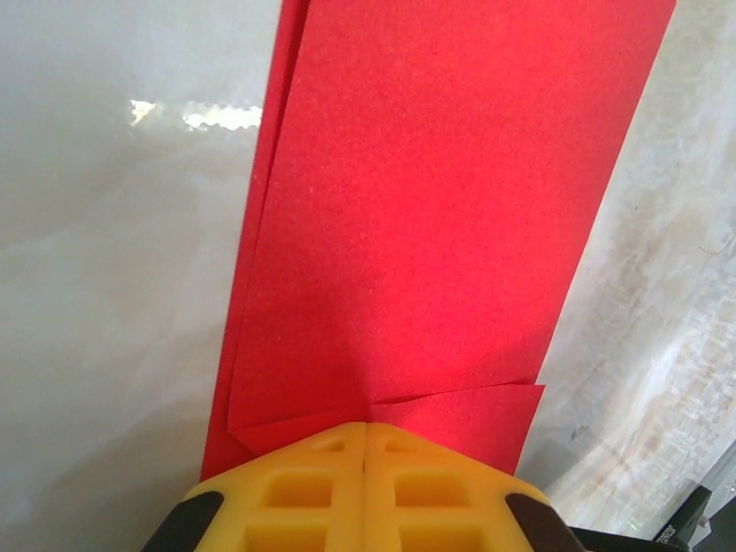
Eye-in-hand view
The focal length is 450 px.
Which of pixel (28, 400) and pixel (413, 330) is at the greater distance from the camera?
Pixel (413, 330)
Please tell me the depth of pixel (685, 53) as seen from the camera.
12.0cm
Please tell me the depth of pixel (708, 284) as seen from the camera.
20.9cm
Estimate how far from the lens the paper near (437, 207) is.
8.4cm
